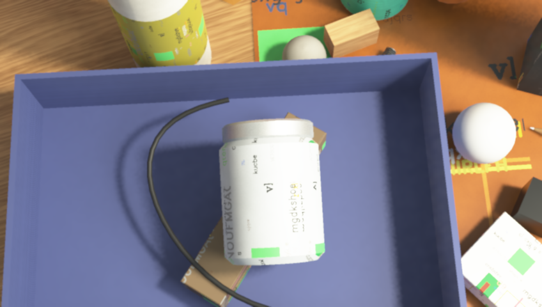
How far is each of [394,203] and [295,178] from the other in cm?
15.3

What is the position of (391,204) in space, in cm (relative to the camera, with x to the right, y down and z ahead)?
(11.3, 4.8, 75.9)

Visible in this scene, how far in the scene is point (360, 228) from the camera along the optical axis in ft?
2.470

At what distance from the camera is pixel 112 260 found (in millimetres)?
749

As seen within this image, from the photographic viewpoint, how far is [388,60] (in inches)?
28.62

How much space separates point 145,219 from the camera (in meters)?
0.761

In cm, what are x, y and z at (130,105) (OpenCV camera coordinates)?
(-13.8, -4.7, 79.7)

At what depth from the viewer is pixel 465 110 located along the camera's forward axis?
2.451 feet

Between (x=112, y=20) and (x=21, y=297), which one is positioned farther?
(x=112, y=20)

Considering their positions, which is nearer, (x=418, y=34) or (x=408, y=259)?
(x=408, y=259)

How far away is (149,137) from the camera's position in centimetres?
78.6

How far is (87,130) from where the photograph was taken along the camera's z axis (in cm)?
79.0

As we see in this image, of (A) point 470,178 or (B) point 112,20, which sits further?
(B) point 112,20

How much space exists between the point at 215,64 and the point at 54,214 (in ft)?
0.686

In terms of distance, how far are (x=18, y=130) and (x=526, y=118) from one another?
18.73 inches

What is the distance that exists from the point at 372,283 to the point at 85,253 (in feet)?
0.874

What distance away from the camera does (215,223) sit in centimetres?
75.8
